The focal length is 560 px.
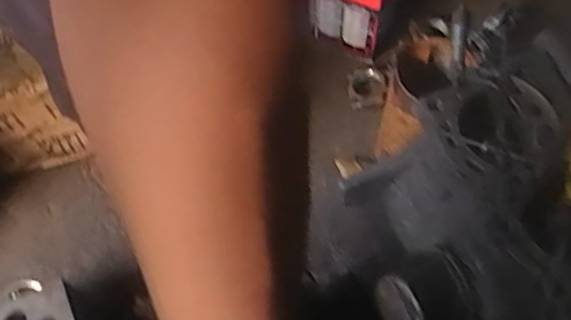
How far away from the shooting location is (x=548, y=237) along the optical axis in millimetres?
441

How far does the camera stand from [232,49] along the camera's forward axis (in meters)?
0.161

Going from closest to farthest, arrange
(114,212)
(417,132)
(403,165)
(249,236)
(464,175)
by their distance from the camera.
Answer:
(249,236)
(464,175)
(403,165)
(417,132)
(114,212)

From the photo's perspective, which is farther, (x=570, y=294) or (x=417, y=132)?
(x=417, y=132)

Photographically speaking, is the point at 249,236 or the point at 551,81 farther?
the point at 551,81

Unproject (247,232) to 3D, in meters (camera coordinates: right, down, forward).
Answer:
(-0.012, 0.024, 0.182)

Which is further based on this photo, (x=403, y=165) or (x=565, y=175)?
(x=403, y=165)

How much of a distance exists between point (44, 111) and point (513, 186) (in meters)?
0.561

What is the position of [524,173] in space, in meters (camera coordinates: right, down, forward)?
(0.200, 0.012, 0.464)

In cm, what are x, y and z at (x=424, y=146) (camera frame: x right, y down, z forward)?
(13.4, -1.3, 53.6)

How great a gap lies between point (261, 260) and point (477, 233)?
34.2 cm

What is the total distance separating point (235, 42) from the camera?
160 millimetres

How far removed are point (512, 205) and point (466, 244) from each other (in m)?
0.070

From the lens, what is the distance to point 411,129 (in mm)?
664

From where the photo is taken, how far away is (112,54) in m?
0.174

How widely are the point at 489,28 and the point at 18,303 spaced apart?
28.93 inches

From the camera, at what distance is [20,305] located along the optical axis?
1.266 feet

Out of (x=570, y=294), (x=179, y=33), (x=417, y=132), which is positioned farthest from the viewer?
(x=417, y=132)

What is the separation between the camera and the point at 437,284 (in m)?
0.535

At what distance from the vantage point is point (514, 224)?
444 mm

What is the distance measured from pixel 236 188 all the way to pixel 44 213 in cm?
68.0

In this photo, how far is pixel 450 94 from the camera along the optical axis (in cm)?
52.0

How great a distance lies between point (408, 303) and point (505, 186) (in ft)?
0.435
